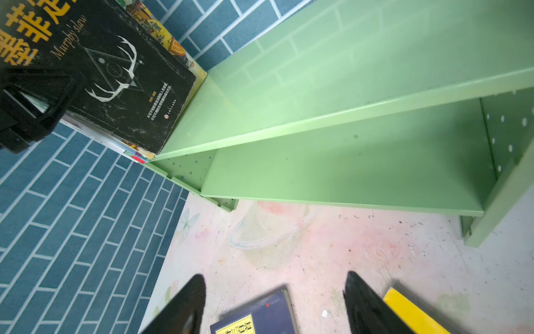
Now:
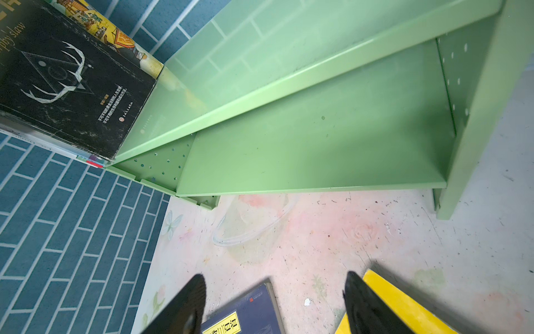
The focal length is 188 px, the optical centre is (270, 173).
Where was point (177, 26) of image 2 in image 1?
[220, 38]
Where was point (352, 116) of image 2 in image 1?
[386, 137]
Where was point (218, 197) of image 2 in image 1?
[237, 200]
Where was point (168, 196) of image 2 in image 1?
[185, 194]
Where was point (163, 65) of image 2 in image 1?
[206, 74]
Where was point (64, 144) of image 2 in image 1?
[118, 140]
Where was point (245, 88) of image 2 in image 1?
[310, 110]
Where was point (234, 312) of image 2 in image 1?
[249, 315]
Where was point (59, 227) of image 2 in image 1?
[86, 213]
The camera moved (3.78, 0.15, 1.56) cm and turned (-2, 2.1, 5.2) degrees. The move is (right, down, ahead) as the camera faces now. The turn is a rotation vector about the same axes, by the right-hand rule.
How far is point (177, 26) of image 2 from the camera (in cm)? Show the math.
Match in image 1: (220, 38)
Lens distortion: small, but non-square pixels can throw off triangulation
Depth ≈ 36.9 cm
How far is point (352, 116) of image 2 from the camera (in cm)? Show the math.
Match in image 1: (386, 137)
Lens distortion: small
Without the rotation = (386, 137) rotated by (2, -2.1, -5.2) degrees = (374, 121)
Parallax in x = 374 - 352 = 22 px
Pixels from centre = 374 - 270 = 104 px
Depth = (focal length * move right - pixels from centre * move ahead) / parallax = (188 * 3.78 - 104 * 1.56) / 22 = (710.64 - 162.24) / 22 = 548.4 / 22 = 24.9 cm
